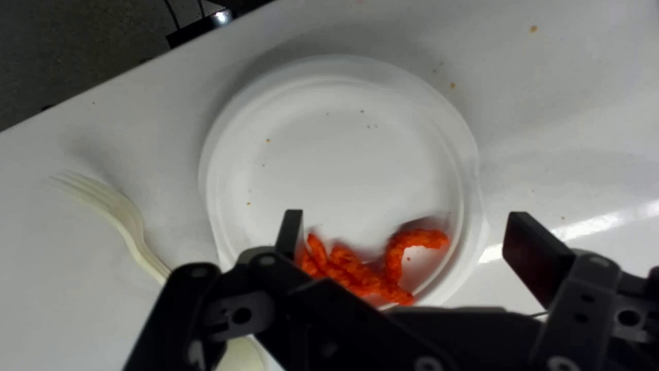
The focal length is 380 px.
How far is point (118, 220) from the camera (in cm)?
20.4
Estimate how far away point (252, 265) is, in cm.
11.3
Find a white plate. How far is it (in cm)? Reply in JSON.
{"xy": [340, 142], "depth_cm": 19.3}
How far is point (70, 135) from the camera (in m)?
0.21
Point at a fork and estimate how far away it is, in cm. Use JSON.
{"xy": [94, 194], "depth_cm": 21.2}
